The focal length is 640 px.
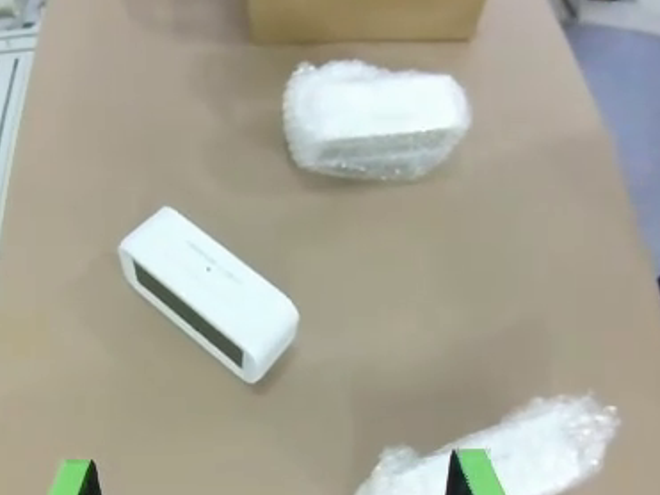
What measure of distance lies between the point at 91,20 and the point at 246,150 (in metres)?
0.250

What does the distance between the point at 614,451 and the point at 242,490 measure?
30.4cm

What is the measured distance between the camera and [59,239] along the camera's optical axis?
0.517 meters

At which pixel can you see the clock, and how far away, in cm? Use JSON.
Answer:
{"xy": [205, 292], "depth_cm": 43.3}

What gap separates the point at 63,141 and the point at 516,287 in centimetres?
43.0

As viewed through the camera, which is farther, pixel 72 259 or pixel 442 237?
pixel 442 237

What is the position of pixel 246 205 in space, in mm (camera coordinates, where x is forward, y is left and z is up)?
(553, 71, 36)

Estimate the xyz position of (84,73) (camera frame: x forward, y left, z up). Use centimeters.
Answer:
(60.7, 24.3, 17.8)

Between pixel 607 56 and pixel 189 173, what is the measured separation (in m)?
2.025

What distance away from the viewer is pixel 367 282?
0.533m

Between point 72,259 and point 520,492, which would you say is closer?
point 520,492

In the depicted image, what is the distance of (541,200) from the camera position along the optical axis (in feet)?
1.957

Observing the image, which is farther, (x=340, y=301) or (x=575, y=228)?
(x=575, y=228)

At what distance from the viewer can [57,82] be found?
23.57 inches

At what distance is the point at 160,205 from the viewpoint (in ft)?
1.784

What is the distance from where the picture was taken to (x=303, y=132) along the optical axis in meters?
0.512

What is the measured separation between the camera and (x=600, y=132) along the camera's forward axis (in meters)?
0.653

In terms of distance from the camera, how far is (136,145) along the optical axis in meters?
0.572
